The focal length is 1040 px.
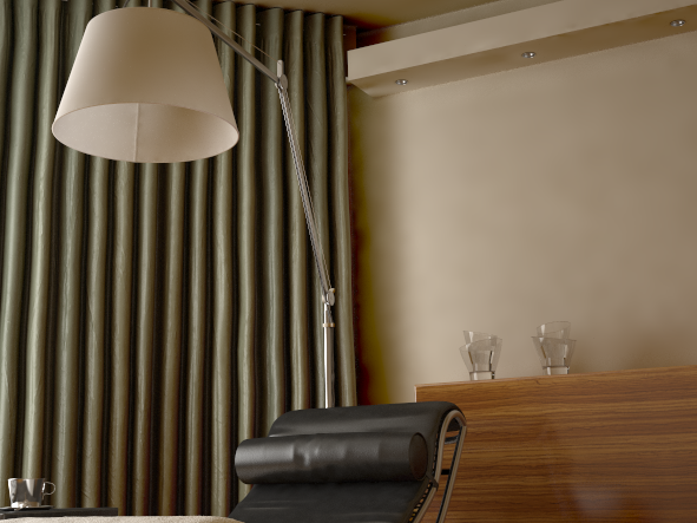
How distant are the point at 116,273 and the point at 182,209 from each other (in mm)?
354

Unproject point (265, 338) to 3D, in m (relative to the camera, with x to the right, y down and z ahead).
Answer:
(-0.31, 0.29, 3.98)

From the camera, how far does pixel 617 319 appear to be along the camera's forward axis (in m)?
3.78

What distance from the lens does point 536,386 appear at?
3.43m

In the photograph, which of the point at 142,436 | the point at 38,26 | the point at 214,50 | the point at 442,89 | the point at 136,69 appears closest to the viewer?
the point at 136,69

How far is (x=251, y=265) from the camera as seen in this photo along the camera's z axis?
3.99 meters

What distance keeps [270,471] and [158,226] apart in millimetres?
1364

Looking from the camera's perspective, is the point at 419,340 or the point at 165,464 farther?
the point at 419,340

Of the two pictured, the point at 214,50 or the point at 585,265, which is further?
the point at 585,265

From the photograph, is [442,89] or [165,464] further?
[442,89]

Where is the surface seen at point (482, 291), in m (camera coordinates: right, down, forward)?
(0.52, 0.11, 4.05)

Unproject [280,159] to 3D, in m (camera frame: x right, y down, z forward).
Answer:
(-0.27, -0.40, 4.12)

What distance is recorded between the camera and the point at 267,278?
403 centimetres

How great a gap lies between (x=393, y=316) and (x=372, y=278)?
19 centimetres

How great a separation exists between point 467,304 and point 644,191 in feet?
2.60

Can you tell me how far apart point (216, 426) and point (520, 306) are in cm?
123

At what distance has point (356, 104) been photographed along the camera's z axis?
447 centimetres

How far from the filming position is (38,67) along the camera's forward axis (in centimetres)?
396

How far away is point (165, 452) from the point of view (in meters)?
3.80

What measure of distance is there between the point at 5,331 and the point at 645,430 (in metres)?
2.18

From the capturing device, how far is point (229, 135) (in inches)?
105

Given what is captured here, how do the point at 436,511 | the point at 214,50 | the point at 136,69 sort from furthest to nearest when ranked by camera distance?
the point at 436,511
the point at 214,50
the point at 136,69

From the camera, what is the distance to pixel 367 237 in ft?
14.2
